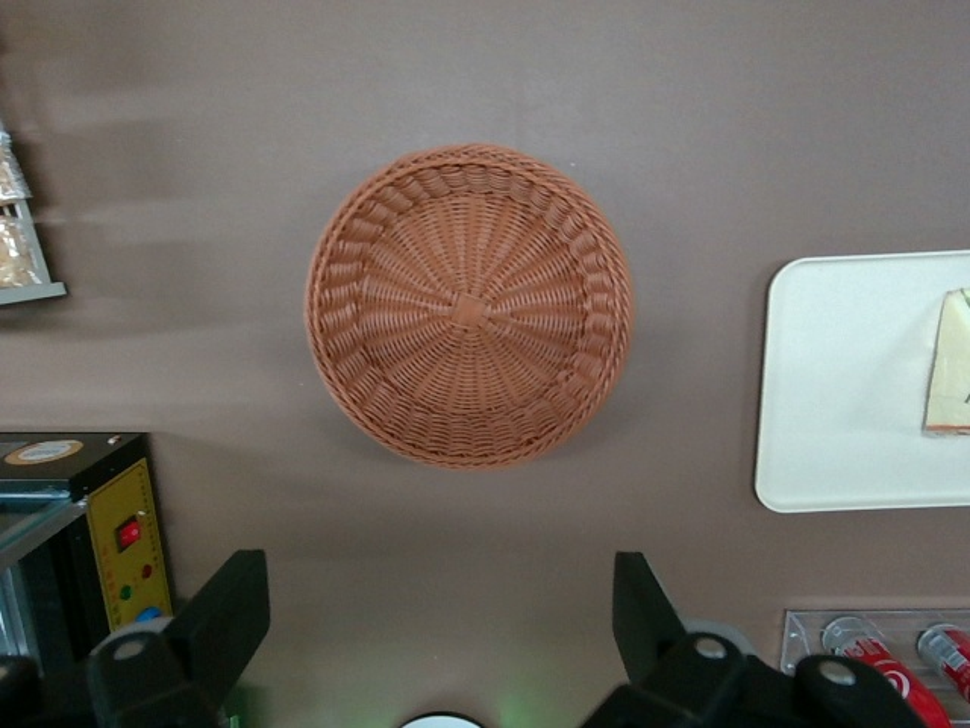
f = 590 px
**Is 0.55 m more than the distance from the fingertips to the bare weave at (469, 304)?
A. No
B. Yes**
B

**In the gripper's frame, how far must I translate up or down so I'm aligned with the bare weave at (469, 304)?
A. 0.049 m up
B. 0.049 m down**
A

